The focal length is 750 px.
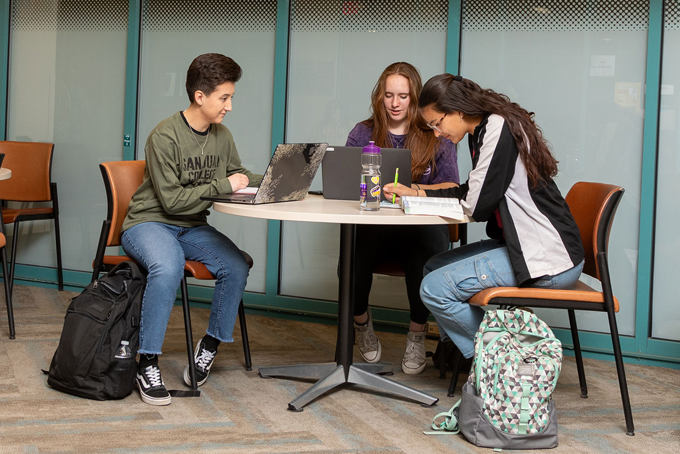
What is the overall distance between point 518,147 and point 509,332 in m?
0.60

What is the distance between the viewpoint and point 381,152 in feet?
9.10

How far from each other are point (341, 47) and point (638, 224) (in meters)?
1.75

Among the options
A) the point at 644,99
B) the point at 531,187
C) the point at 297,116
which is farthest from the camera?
the point at 297,116

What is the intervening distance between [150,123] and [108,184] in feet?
5.22

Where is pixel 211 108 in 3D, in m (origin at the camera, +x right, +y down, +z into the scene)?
(-0.49, -0.45, 2.84)

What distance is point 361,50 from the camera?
3959mm

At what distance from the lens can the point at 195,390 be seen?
9.07ft

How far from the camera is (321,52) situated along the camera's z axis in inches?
159

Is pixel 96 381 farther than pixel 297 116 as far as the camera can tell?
No

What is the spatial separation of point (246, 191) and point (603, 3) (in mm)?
1973

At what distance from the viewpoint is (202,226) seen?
3.00 m

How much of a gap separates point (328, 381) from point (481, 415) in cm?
66

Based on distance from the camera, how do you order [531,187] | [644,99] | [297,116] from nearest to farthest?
[531,187] → [644,99] → [297,116]

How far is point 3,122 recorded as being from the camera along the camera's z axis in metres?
4.68

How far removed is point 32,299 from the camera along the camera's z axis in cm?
431

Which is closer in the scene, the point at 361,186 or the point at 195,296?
the point at 361,186

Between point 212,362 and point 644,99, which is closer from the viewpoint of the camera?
point 212,362

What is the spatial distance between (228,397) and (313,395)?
0.32 meters

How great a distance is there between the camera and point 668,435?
2503mm

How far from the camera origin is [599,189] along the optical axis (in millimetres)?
2706

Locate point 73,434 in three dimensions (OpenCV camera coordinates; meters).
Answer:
(-0.83, 0.64, 2.32)

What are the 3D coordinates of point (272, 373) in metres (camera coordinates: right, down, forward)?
(-0.27, 0.59, 3.02)
